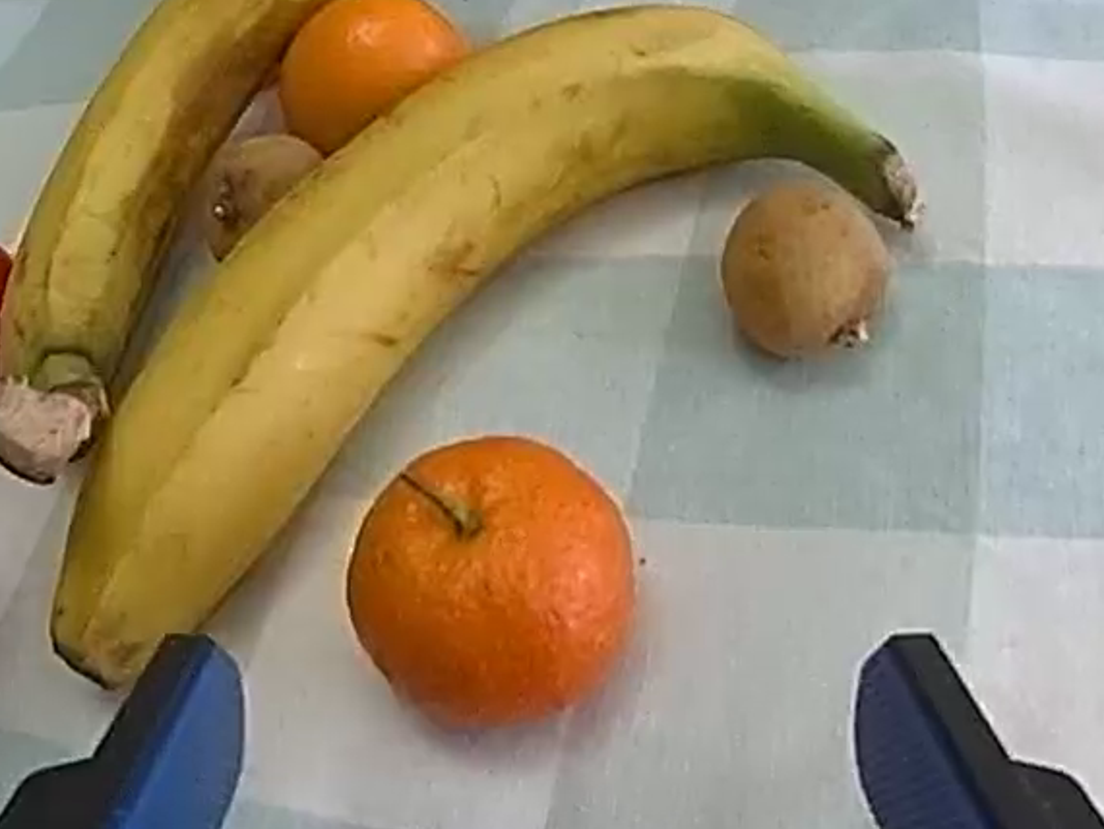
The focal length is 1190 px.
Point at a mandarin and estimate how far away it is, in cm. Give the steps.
Position in the image: (494, 578)
Opposite edges: (445, 444), (538, 724)
Apparent span = sqrt((538 - 445)**2 + (724 - 444)**2) = 295 px
Real span ~ 3.8 cm
Distance = focal length * real span / apparent span = 1190 * 3.8 / 295 = 15.3 cm
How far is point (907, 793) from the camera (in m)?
0.093
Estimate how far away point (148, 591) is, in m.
0.163
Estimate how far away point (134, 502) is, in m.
0.164
